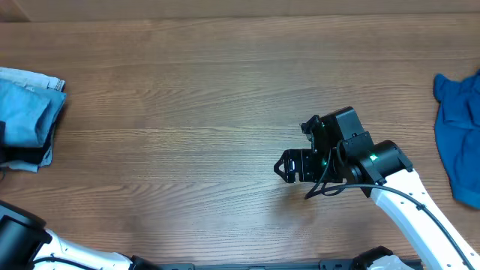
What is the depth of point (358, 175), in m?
0.524
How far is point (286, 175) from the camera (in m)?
0.676
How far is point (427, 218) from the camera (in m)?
0.456
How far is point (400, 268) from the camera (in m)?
0.617
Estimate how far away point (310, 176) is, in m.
0.667
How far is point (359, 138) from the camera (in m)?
0.576
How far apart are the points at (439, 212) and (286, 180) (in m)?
0.283
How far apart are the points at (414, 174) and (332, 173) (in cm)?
15.9
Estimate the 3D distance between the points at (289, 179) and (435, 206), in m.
0.267
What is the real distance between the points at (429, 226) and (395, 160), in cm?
10.6
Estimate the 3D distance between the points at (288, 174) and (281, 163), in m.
0.041
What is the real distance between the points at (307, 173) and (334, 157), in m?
0.067
